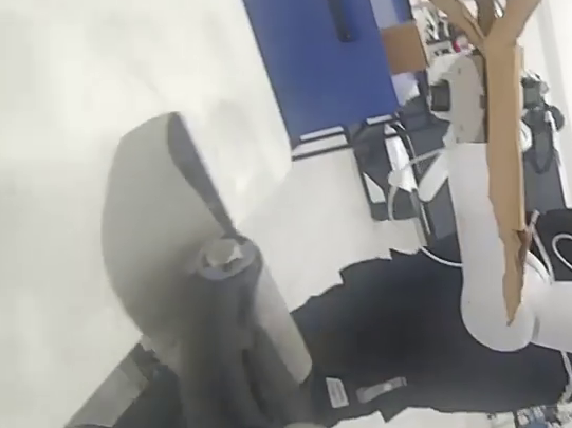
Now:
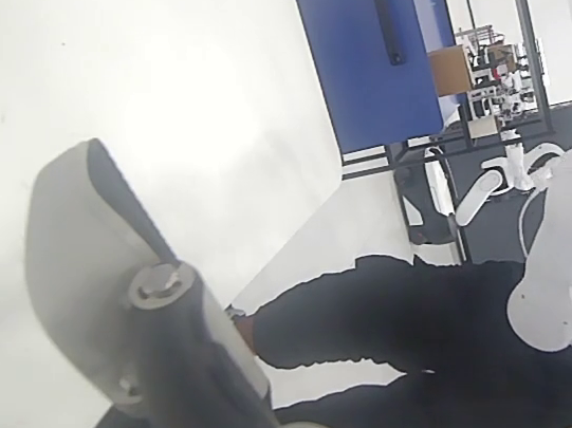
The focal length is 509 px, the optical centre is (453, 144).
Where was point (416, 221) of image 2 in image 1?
[378, 198]
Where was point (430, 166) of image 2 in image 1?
[391, 142]
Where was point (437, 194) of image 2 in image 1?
[398, 170]
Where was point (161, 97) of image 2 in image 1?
[69, 90]
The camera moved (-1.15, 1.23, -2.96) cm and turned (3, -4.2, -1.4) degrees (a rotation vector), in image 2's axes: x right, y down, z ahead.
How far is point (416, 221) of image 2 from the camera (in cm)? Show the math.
In image 1: (378, 198)
Lens distortion: small
With the camera's turn undone = (378, 198) rotated by (-3, 4.2, 1.4) degrees = (414, 223)
Shift in x = 414 - 416 = -2 px, too small to triangulate
Depth by eye: about 382.2 cm
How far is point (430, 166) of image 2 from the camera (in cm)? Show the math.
In image 1: (391, 142)
Lens distortion: small
With the camera's turn undone = (391, 142) rotated by (-3, 4.2, 1.4) degrees = (428, 168)
Shift in x = 428 - 430 = -2 px, too small to triangulate
Depth by eye: about 356.6 cm
